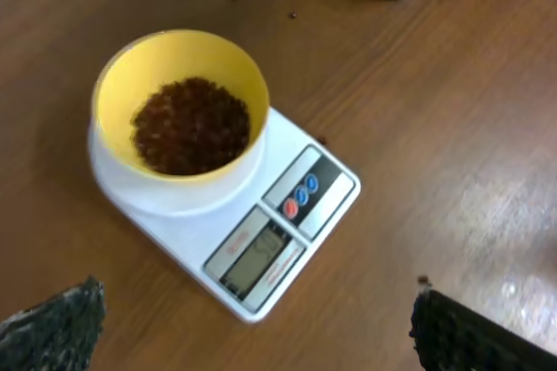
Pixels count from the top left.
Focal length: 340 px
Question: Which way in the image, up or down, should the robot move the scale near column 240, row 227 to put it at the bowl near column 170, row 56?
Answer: up

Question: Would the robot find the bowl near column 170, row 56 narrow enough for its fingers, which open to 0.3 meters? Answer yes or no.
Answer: Yes

